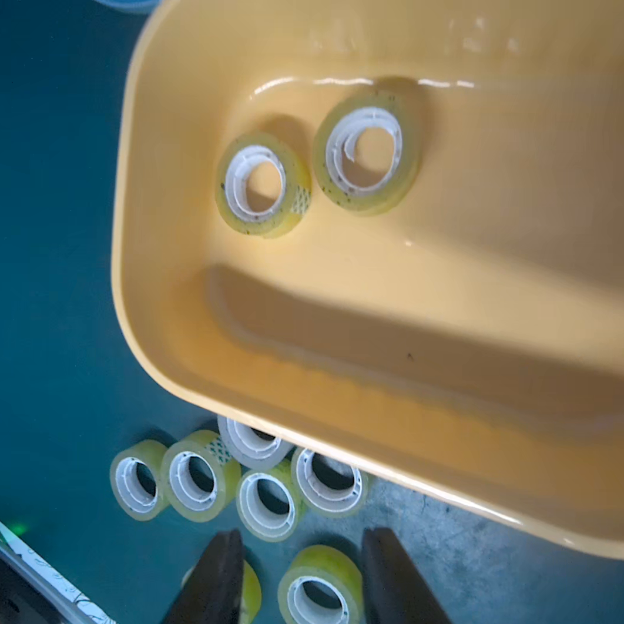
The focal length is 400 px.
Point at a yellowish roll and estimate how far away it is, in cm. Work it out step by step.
Location: (255, 150)
Edge pixels: (220, 160), (302, 214)
Size in pixels = √((302 − 220)² + (214 − 160)²) = 98 px
Physical size ≈ 4.9 cm
Depth = focal length × physical size / size in pixels = 400 × 4.9 / 98 = 20.0 cm
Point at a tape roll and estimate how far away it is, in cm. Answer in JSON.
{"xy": [322, 571], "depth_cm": 22.1}
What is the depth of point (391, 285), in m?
0.198
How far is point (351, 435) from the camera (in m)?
0.155
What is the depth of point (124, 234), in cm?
17.5
